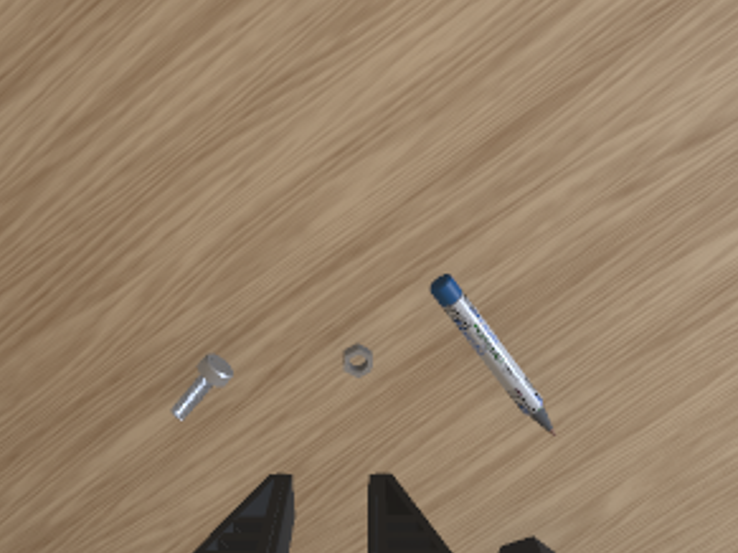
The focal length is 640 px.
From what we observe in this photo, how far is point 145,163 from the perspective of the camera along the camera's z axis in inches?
10.22

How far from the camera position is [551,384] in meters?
0.311

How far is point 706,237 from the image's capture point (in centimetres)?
29.4

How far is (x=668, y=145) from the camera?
27.9 cm

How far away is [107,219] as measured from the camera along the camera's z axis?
0.869ft

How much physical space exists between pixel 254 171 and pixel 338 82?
0.158 feet

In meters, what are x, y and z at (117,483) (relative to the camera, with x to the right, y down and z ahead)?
(-0.122, 0.100, 0.305)

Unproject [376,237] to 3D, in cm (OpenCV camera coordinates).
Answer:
(0.3, -1.7, 27.9)

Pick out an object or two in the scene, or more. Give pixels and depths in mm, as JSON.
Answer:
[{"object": "bolt", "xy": [199, 389], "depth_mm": 281}, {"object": "marker", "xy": [490, 348], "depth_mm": 288}, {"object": "nut", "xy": [358, 369], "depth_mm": 294}]

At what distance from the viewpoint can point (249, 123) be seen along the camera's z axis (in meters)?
0.259

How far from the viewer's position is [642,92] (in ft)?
0.889

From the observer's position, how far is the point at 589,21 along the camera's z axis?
10.24 inches
